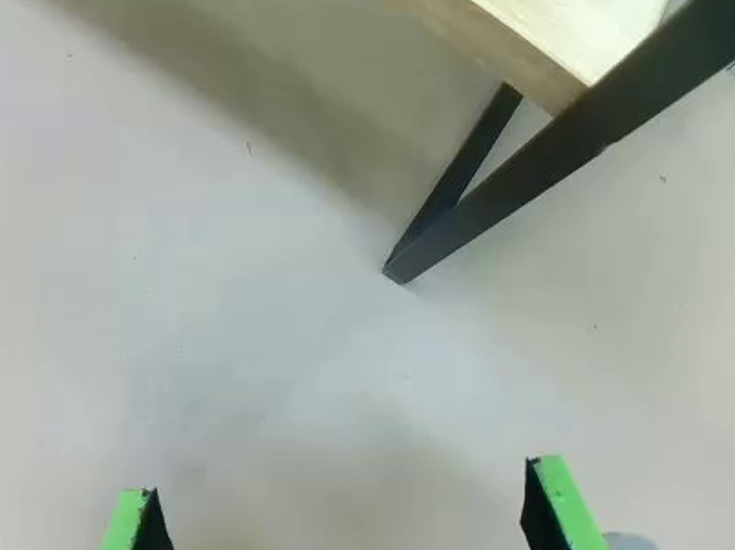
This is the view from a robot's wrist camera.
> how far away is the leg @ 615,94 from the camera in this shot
I'd say 10.8 cm.
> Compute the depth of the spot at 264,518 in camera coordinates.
About 24.2 cm.
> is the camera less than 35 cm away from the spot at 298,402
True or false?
True
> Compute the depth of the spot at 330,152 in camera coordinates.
Depth: 27.2 cm.
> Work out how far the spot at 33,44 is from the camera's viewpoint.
Close to 25.5 cm.
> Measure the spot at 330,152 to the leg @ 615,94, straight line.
My estimate is 17.5 cm.
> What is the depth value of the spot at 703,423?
Depth: 28.6 cm.
